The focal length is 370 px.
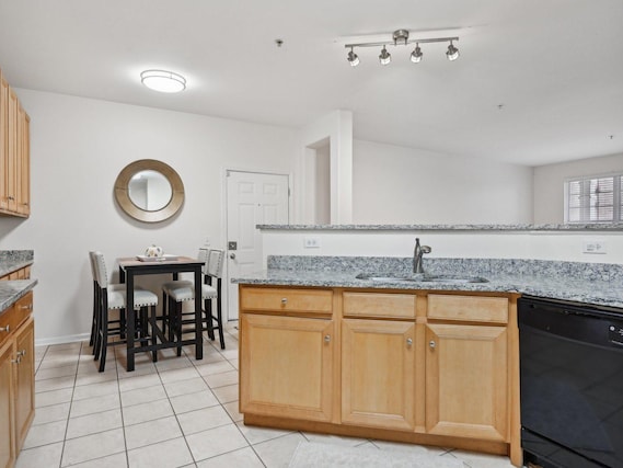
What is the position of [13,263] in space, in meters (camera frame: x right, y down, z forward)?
(-2.55, 0.25, 3.27)

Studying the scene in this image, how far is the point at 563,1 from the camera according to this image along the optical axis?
2248mm

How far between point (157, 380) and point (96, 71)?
2.66m

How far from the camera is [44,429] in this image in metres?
2.15

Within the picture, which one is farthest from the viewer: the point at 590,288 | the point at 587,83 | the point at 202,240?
the point at 202,240

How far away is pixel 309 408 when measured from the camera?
2005 mm

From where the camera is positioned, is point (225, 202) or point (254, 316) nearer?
point (254, 316)

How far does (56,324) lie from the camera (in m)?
3.82

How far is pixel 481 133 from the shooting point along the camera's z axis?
523 cm

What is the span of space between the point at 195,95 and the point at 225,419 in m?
3.09

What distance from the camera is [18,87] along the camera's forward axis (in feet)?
12.0

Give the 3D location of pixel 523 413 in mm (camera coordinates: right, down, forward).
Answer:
(1006, 849, 1718)

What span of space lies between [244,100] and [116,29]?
1.49 meters

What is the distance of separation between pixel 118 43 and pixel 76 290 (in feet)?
8.10

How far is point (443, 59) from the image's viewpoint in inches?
120

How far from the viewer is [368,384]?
193 cm

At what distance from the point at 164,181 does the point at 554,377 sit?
4018 millimetres

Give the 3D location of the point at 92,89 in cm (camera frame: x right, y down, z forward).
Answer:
(-213, -141, 369)

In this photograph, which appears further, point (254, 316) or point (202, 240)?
point (202, 240)

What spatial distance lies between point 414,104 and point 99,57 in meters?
3.05

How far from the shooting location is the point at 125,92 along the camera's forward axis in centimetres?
378

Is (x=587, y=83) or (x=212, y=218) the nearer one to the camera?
(x=587, y=83)

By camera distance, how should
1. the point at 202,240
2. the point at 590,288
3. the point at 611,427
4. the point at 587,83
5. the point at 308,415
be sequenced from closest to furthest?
the point at 611,427, the point at 590,288, the point at 308,415, the point at 587,83, the point at 202,240
